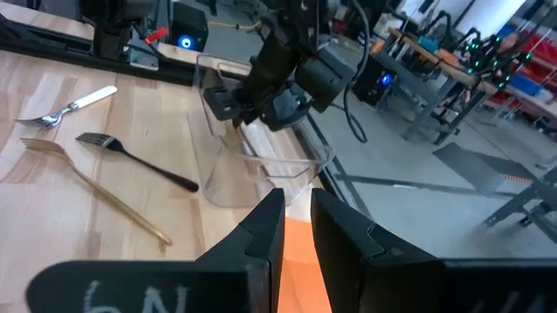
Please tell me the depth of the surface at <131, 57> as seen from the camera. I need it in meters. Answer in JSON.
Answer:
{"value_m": 0.56}
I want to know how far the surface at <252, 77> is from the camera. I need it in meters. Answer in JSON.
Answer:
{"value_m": 0.43}
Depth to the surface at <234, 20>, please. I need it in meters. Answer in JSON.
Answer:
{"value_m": 4.02}
